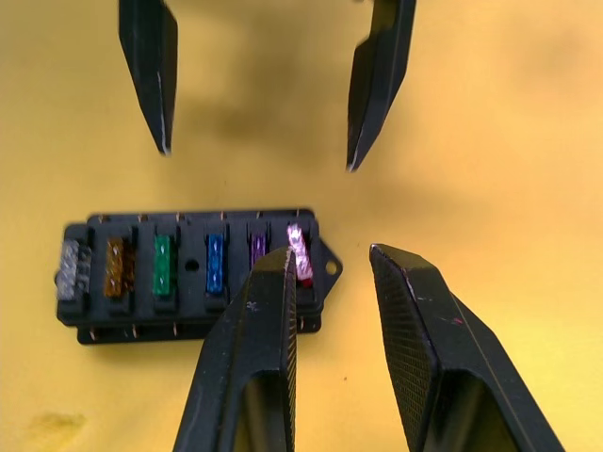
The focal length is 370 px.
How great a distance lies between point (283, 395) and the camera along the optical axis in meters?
0.060

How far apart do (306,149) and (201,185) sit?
2.03 inches

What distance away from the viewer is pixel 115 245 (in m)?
0.131

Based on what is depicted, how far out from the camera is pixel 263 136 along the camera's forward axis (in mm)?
173

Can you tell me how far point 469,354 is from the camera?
0.199 feet

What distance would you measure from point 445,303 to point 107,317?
112mm

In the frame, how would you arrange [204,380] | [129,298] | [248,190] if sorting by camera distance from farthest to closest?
[248,190], [129,298], [204,380]

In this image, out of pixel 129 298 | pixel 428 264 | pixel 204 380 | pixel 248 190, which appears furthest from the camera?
pixel 248 190

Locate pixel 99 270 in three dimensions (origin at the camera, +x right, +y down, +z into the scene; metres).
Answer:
(-0.073, 0.017, 0.132)

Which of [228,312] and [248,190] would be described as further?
[248,190]

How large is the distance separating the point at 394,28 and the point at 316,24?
0.078 m

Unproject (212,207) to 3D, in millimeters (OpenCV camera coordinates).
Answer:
(-40, -7, 166)

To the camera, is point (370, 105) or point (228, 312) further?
point (370, 105)

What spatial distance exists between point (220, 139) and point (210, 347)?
124mm

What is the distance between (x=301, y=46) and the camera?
18.4 centimetres

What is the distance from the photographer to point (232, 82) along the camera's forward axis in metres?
0.176

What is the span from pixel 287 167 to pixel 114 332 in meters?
0.099

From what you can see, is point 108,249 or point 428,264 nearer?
point 428,264

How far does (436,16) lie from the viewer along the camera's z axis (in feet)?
0.633

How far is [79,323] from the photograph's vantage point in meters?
0.126

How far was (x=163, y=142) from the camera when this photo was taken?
0.458 ft

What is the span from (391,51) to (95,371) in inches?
6.54

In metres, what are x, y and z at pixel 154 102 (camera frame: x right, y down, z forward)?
(-0.054, -0.044, 0.133)
